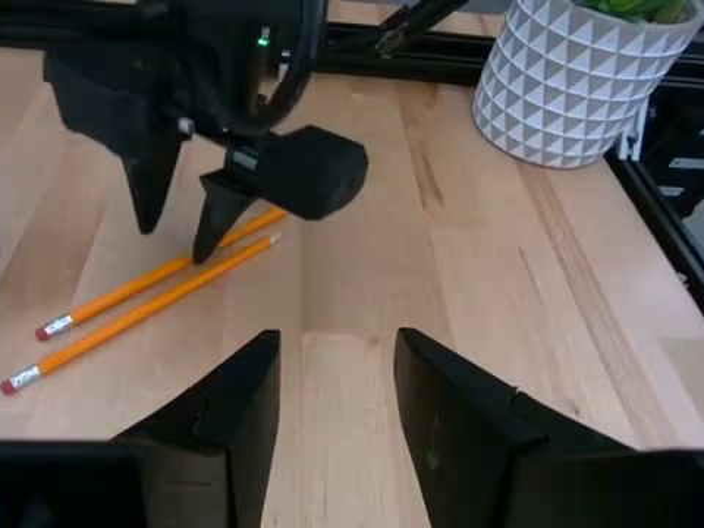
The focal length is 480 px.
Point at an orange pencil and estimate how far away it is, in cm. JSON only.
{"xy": [96, 338], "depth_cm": 26.8}
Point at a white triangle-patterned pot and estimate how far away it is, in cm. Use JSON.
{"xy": [578, 65], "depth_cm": 34.2}
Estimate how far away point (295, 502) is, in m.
0.226
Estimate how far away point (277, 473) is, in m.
0.234
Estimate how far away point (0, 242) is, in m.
0.309
